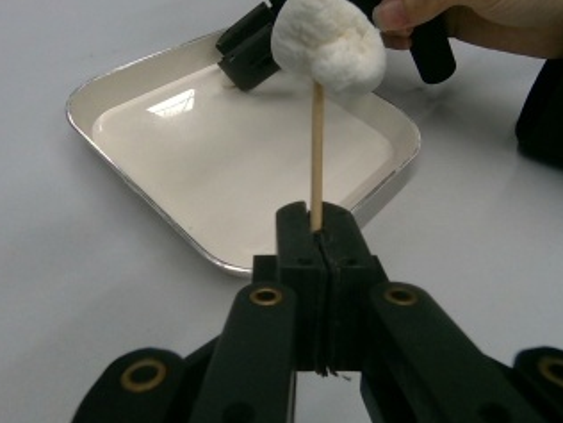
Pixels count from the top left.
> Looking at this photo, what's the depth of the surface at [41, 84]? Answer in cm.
~22.3 centimetres
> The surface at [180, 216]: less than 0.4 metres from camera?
Yes
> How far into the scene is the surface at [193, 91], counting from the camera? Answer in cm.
~23.8 centimetres
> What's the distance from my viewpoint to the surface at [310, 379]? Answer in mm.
~147 millimetres
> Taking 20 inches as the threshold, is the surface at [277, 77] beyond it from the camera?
No
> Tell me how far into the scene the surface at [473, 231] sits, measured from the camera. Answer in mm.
~207 millimetres
